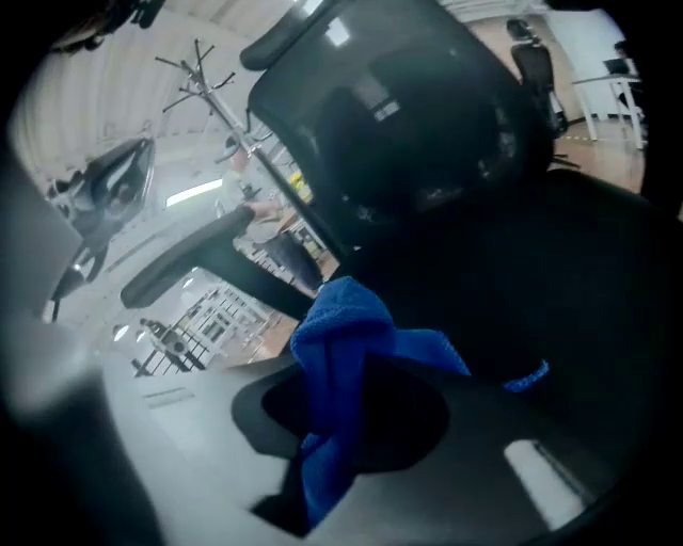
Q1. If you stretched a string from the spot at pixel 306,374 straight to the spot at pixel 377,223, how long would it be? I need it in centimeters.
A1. About 30.8 centimeters, straight-line.

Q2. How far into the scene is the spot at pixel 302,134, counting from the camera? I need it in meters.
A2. Somewhere near 0.254 meters.

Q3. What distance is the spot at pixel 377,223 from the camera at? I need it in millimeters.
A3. Close to 327 millimeters.

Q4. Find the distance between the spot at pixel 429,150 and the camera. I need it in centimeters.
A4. Maybe 20.2 centimeters.

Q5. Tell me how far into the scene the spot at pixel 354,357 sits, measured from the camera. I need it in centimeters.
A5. The depth is 8.4 centimeters.

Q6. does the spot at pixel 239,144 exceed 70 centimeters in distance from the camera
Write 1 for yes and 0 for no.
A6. 0

